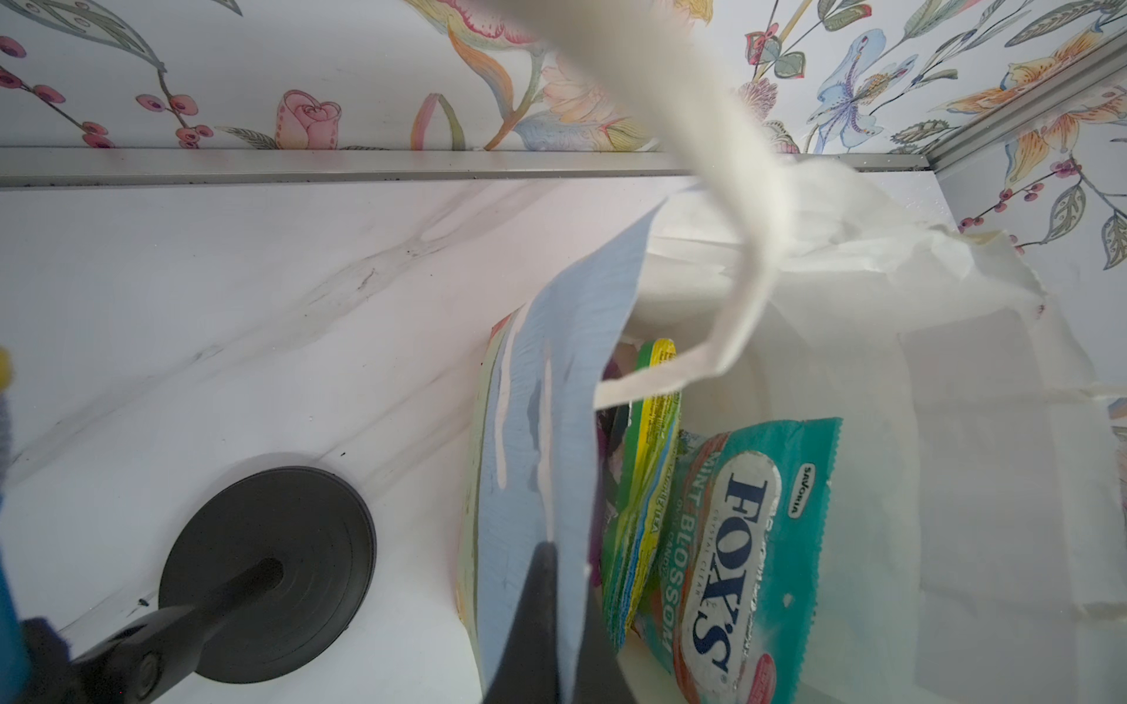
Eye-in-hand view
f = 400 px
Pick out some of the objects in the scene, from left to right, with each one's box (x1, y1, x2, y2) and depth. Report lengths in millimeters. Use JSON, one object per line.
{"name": "black round base", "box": [159, 467, 376, 683], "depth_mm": 258}
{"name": "yellow green snack packet", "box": [602, 339, 680, 651], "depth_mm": 184}
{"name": "teal candy packet", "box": [635, 418, 841, 704], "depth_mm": 154}

